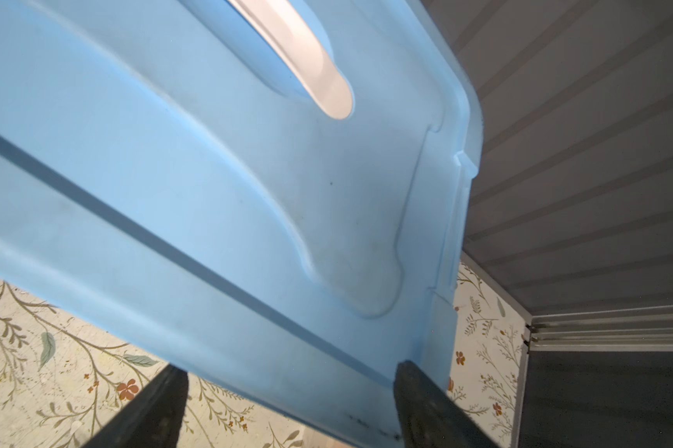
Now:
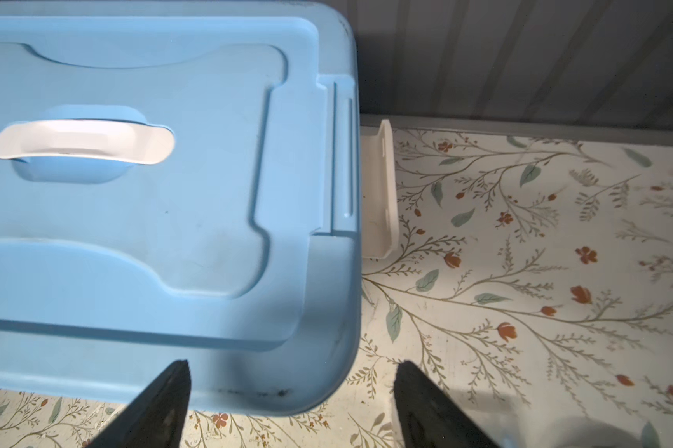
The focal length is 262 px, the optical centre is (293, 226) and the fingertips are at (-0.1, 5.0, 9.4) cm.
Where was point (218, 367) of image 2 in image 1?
[351, 389]
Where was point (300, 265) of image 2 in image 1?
[419, 316]
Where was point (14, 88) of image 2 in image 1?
out of view
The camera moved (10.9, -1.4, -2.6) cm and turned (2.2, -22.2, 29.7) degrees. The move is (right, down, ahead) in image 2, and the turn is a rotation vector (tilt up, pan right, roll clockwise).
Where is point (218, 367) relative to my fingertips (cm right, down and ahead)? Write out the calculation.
Match in image 1: (351, 389)
Lens distortion: small
Without the rotation = (351, 389) rotated by (-2.2, 22.2, -29.7) degrees = (581, 353)
Parallax in x = 581 - 218 = 363 px
Pixels from centre = 581 - 293 = 288 px
Depth = (focal length * move right - pixels from centre * move ahead) / parallax = (262 * 10.9 - 288 * (-2.6)) / 363 = (2855.8 - (-748.8)) / 363 = 3604.6 / 363 = 9.9 cm
Right of the camera: about -2.8 cm
Down from the camera: about 5.0 cm
Offset = (right, down, depth) - fingertips = (-2.8, 5.0, 9.9) - (-0.1, 5.0, 9.4) = (-2.7, 0.0, 0.5) cm
Is that point where the fingertips would close? maybe
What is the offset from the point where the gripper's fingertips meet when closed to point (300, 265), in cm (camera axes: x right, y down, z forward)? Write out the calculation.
Match in image 1: (419, 316)
Lens distortion: small
Without the rotation = (419, 316) rotated by (-2.2, 22.2, -29.7) degrees = (631, 227)
Parallax in x = 631 - 300 = 331 px
Pixels from centre = 631 - 293 = 338 px
Depth = (focal length * move right - pixels from centre * move ahead) / parallax = (262 * 10.9 - 338 * (-2.6)) / 331 = (2855.8 - (-878.8)) / 331 = 3734.6 / 331 = 11.3 cm
Right of the camera = (x - centre x) * depth / focal length = (300 - 293) * 11.3 / 262 = 0.3 cm
Down from the camera = (y - centre y) * depth / focal length = (265 - 226) * 11.3 / 262 = 1.7 cm
Offset = (right, down, depth) - fingertips = (0.3, 1.7, 11.3) - (-0.1, 5.0, 9.4) = (0.4, -3.3, 1.9) cm
Is that point where the fingertips would close? no
